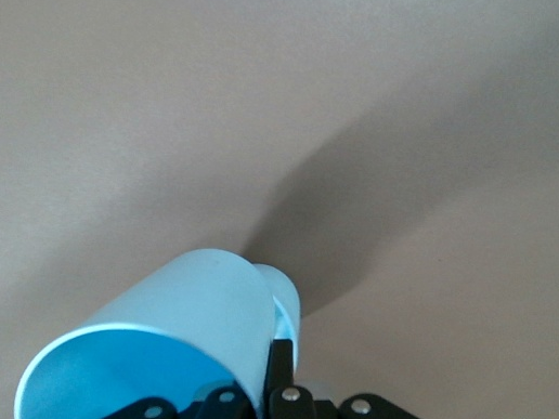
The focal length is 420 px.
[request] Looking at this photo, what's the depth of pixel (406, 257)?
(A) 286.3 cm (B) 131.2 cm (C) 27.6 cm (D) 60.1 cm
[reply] (C)
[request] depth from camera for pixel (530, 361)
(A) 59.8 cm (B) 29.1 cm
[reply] (B)
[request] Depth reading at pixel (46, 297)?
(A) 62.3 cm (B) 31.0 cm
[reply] (B)
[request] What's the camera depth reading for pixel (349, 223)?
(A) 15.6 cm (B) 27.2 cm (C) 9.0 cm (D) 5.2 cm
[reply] (B)
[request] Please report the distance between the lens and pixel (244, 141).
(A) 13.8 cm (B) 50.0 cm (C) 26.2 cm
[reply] (C)
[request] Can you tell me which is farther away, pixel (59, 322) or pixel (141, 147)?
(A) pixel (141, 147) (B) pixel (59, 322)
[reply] (B)
